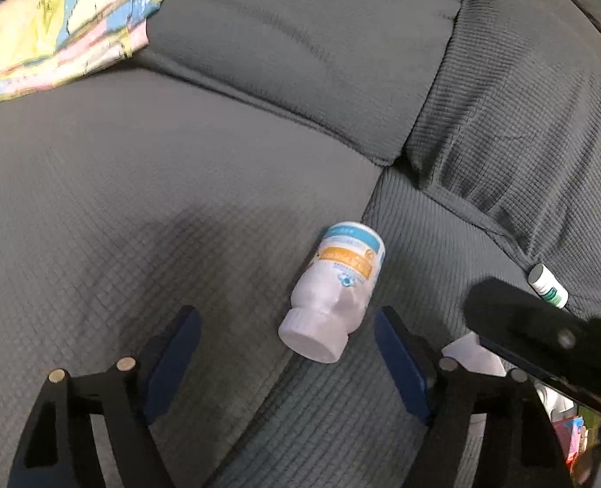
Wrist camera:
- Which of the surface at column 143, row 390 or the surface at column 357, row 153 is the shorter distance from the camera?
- the surface at column 143, row 390
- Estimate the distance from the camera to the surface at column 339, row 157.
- 298 mm
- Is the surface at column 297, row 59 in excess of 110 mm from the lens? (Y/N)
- Y
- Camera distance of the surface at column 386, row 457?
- 126 mm
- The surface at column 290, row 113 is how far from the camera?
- 310 mm
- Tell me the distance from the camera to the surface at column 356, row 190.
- 276 mm
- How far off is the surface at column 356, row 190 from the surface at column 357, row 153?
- 72 mm
